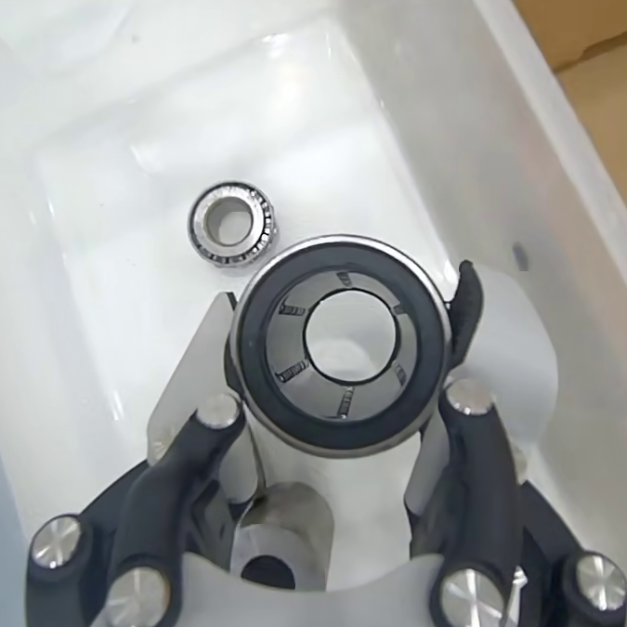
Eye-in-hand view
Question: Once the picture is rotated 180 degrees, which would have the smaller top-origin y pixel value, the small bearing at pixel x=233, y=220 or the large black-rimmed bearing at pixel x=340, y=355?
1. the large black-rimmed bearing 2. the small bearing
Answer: 1

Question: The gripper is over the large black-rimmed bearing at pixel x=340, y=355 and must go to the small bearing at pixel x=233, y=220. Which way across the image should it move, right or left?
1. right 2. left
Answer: 2

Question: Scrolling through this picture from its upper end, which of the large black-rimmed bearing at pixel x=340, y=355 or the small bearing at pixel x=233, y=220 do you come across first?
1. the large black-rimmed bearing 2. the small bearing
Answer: 2

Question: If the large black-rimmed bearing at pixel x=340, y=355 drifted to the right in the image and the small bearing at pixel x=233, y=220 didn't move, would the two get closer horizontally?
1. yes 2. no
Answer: 2

